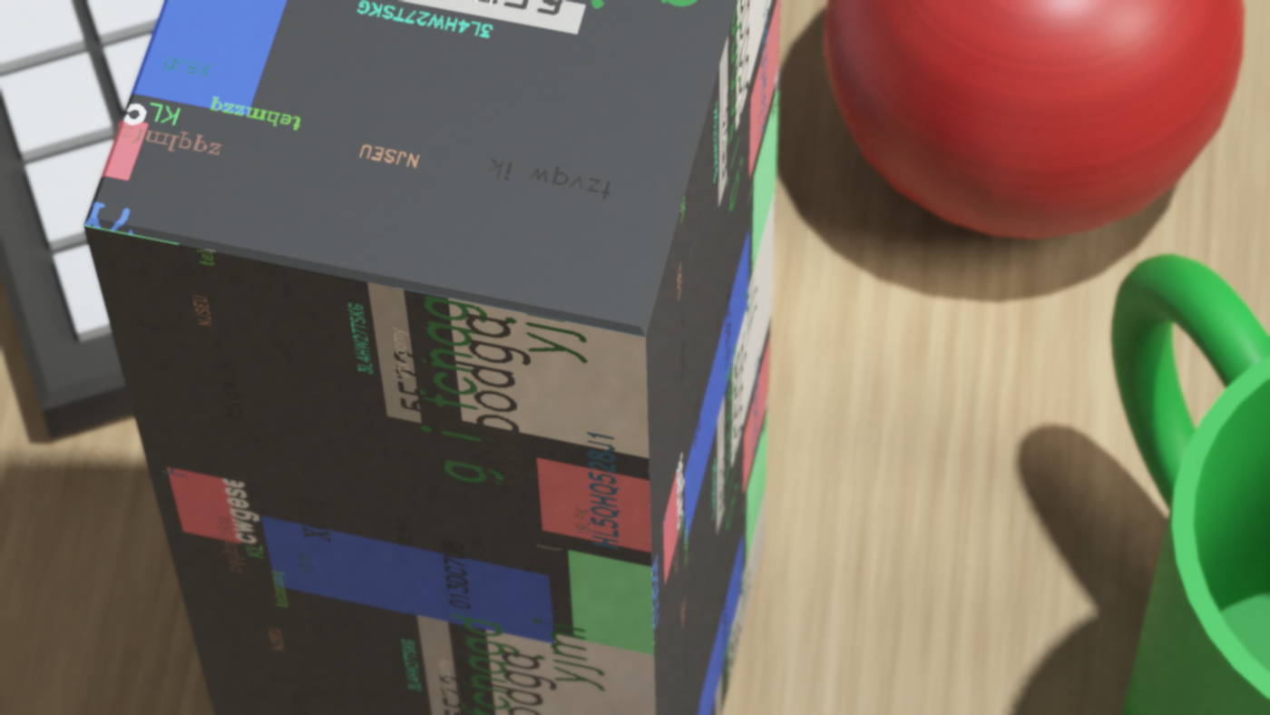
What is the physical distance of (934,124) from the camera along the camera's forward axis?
0.63 metres

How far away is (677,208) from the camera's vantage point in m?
0.44

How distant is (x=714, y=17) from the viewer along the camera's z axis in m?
0.46

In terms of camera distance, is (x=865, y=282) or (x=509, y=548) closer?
(x=509, y=548)

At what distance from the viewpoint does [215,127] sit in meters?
0.45

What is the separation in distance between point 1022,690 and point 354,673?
0.450ft

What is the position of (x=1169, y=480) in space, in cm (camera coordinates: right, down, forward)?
(8.6, 2.0, 62.1)

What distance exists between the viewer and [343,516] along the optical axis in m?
0.50

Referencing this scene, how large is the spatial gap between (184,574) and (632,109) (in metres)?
0.11

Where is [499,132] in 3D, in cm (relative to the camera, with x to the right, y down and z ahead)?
(-1.6, -2.6, 44.9)

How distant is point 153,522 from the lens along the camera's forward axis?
64.7 centimetres

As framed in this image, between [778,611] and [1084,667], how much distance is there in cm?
5.1

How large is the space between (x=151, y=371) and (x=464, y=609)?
0.06 meters

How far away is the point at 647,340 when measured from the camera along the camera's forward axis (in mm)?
438

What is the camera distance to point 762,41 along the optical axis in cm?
49.3

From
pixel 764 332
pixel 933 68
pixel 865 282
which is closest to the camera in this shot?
pixel 764 332

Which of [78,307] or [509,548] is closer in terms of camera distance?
[509,548]

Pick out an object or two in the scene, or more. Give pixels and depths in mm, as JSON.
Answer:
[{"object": "mug", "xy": [1206, 491], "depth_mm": 574}]
